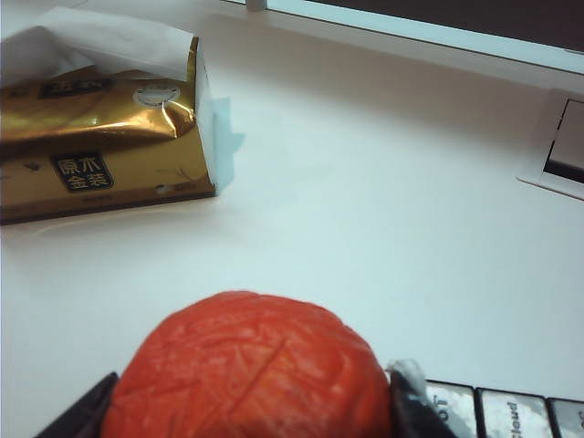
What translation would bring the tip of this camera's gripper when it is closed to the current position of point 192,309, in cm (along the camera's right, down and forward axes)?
(-1.7, -1.4, 0.8)

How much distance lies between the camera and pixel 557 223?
0.757ft

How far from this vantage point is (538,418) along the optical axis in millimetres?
112

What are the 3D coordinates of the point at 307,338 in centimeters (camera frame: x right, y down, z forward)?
(0.2, 2.6, 9.1)

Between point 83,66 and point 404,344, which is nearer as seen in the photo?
point 404,344

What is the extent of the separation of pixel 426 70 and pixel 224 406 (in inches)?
13.22

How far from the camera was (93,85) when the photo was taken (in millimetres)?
235

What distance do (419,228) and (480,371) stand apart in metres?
0.08

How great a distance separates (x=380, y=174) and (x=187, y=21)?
0.30 metres

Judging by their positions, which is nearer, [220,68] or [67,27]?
[67,27]

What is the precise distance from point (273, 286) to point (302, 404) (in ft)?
0.44

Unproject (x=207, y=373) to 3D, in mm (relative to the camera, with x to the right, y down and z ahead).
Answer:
(-18, 32, 84)

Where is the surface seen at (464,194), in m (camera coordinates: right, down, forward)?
(0.100, -0.014, 0.249)

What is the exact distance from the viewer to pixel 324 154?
0.923 feet

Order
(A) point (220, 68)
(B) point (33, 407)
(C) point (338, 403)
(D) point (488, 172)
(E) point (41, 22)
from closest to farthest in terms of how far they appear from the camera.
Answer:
1. (C) point (338, 403)
2. (B) point (33, 407)
3. (E) point (41, 22)
4. (D) point (488, 172)
5. (A) point (220, 68)

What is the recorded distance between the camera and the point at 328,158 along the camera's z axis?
27.9 centimetres

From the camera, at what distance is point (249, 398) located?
7.9cm

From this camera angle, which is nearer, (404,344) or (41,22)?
(404,344)

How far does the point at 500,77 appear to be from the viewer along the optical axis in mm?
336

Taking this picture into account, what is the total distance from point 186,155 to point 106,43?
0.226 feet

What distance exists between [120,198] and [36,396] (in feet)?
0.37

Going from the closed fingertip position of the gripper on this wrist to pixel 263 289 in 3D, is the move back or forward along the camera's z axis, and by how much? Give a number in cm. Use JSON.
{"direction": "forward", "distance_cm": 11.5}

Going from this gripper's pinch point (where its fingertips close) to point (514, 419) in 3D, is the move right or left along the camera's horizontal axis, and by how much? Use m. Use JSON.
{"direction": "right", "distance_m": 0.067}

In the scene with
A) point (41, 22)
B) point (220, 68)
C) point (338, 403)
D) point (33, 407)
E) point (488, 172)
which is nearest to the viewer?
point (338, 403)

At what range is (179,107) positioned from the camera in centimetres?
22.3

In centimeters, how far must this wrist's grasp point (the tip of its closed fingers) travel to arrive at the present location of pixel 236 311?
1.6

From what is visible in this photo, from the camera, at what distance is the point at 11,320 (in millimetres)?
206
